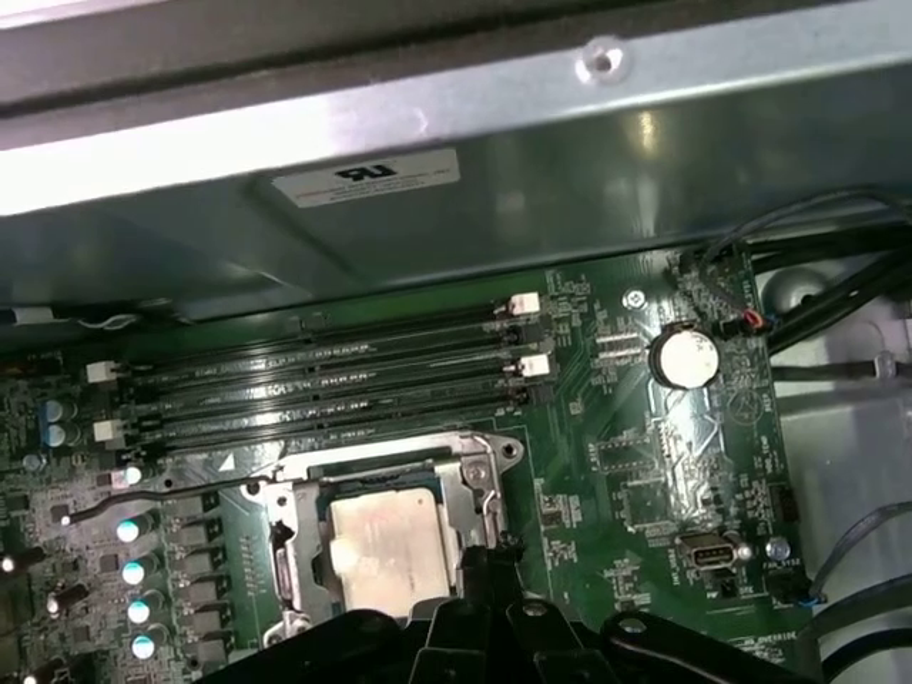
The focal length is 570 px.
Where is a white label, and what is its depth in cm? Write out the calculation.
Location: (394, 174)
Endpoints: (284, 193), (457, 163)
Size in the image = sqrt((457 - 284)^2 + (193 - 163)^2) = 176 px
True size ≈ 3.0 cm
Depth = focal length * true size / size in the image = 570 * 3.0 / 176 = 9.7 cm
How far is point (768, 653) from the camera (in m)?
0.200
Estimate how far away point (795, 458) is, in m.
0.215
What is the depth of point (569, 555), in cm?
20.4
